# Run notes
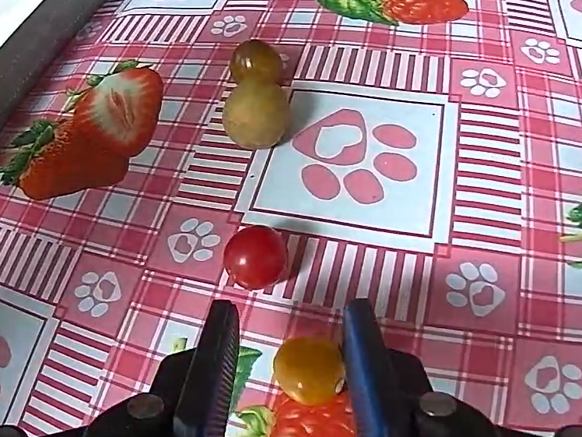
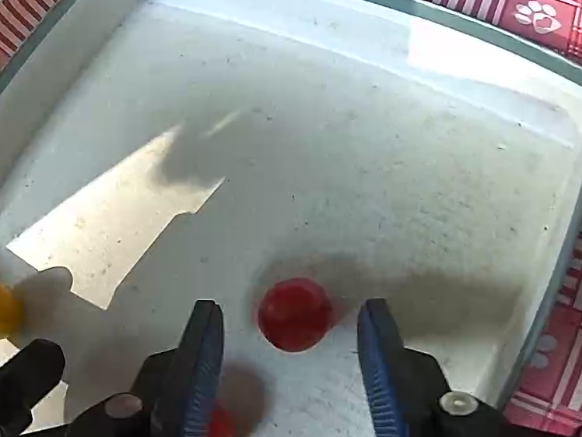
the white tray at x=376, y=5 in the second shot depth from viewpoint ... 14 cm
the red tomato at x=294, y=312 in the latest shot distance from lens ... 12 cm
